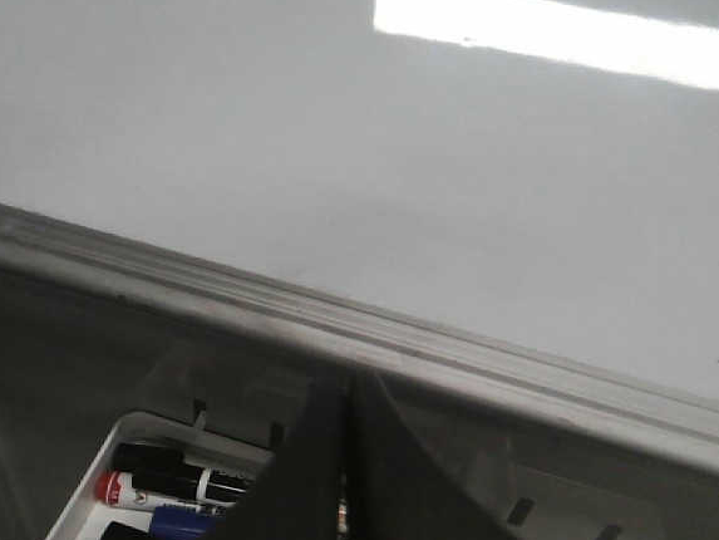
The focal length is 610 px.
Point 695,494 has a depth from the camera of 24.3 cm.
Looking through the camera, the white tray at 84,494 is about 28.4 cm away.
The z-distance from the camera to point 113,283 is 23.1 cm.
